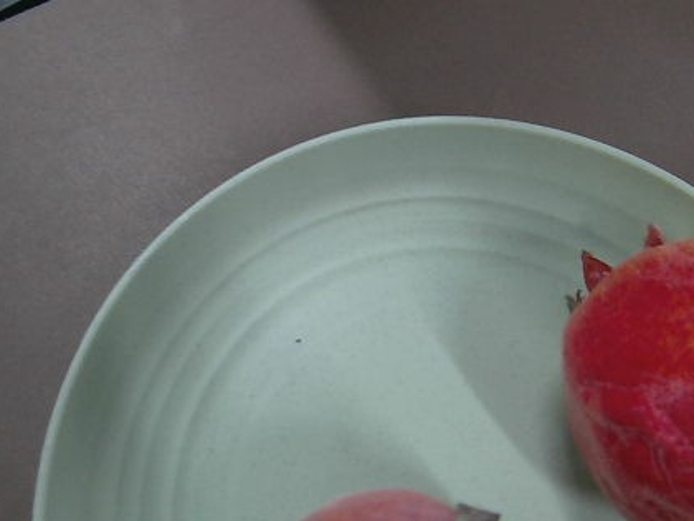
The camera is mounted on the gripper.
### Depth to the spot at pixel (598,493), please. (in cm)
22.1 cm

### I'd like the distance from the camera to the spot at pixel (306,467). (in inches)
8.5 in

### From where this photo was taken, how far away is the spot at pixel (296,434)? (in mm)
218 mm

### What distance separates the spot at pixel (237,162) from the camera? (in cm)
25.6 cm

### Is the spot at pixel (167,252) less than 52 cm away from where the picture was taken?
yes

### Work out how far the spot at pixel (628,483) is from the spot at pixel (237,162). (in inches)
6.0 in

